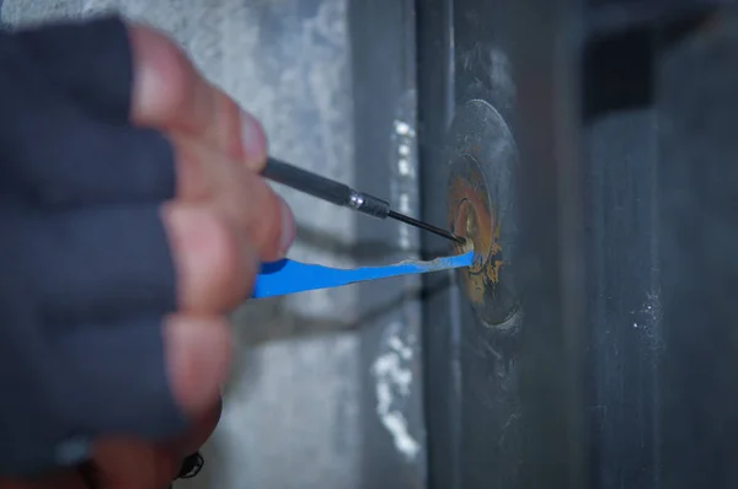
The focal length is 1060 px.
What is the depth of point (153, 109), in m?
0.255
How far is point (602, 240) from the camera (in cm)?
27.5
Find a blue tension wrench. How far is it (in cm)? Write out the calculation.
Location: (337, 277)
Endpoints: (256, 281), (470, 262)
Size in the image = √((470 - 256)² + (281 - 262)²) = 215 px
True size ≈ 6.2 cm
Distance = focal length · true size / size in the image = 1060 · 6.2 / 215 = 30.6 cm
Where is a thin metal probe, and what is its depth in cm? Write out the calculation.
Location: (343, 194)
Endpoints: (265, 167), (464, 241)
Size in the image = √((464 - 265)² + (241 - 167)²) = 212 px
True size ≈ 6.4 cm
Distance = focal length · true size / size in the image = 1060 · 6.4 / 212 = 32.0 cm
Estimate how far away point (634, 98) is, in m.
0.267
